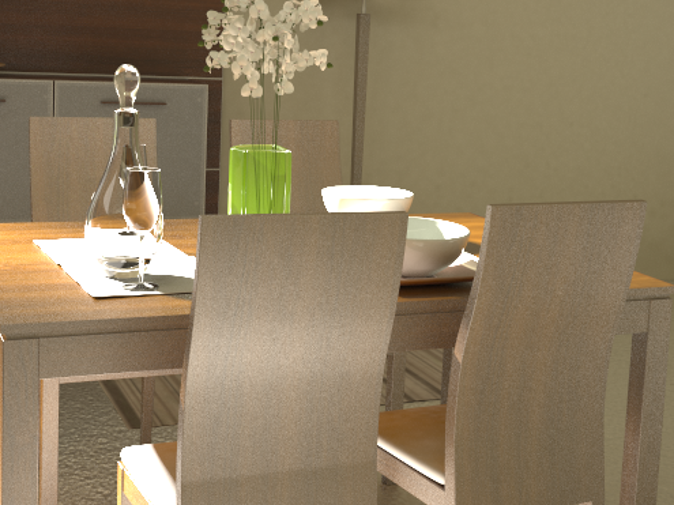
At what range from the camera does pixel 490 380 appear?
2320 millimetres

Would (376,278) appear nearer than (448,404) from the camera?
Yes

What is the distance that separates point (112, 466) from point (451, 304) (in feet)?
5.25

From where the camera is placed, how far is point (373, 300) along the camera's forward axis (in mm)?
2071

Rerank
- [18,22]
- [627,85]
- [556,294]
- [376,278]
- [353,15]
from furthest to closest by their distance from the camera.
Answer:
[627,85] → [353,15] → [18,22] → [556,294] → [376,278]

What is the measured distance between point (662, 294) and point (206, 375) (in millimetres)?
1104

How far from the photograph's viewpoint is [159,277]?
8.20 ft

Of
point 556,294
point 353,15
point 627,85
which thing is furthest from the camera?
point 627,85

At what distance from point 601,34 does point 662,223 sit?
3.65 ft

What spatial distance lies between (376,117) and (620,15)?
4.77 feet

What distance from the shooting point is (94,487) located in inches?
137

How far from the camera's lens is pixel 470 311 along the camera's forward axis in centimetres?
224

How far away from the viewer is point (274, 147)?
276cm

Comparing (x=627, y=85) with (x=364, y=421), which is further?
(x=627, y=85)

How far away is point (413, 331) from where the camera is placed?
241cm

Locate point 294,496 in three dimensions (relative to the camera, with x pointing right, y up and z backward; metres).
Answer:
(-0.07, -0.42, -2.15)

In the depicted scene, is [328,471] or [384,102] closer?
[328,471]

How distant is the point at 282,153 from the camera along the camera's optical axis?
2668 millimetres

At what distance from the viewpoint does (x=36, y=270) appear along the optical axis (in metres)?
2.55

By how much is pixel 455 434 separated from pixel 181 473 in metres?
0.54

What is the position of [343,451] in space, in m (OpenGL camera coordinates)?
(0.01, -0.35, -2.17)

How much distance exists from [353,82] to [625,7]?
1561mm

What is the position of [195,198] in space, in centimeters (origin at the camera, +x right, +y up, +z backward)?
(-59, 23, -509)
